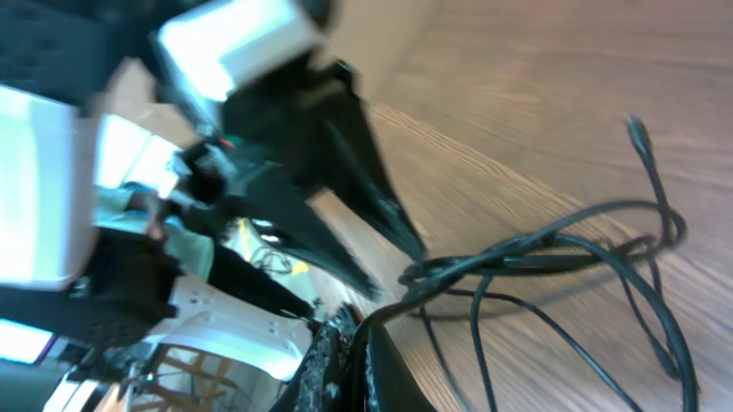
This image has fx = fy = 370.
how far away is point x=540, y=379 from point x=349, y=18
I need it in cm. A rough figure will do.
85

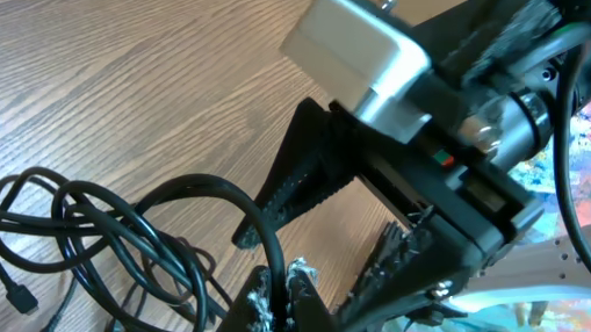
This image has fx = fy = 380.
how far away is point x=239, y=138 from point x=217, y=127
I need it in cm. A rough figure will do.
4

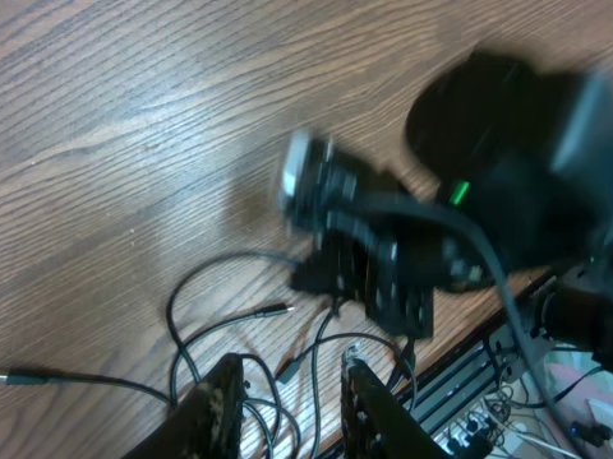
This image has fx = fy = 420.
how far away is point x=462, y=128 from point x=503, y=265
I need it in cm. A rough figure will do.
9

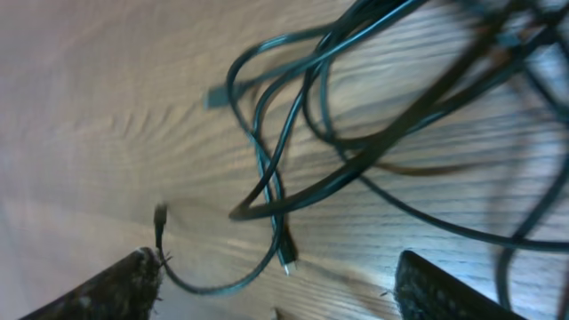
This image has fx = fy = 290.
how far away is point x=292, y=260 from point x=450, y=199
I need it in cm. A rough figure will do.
12

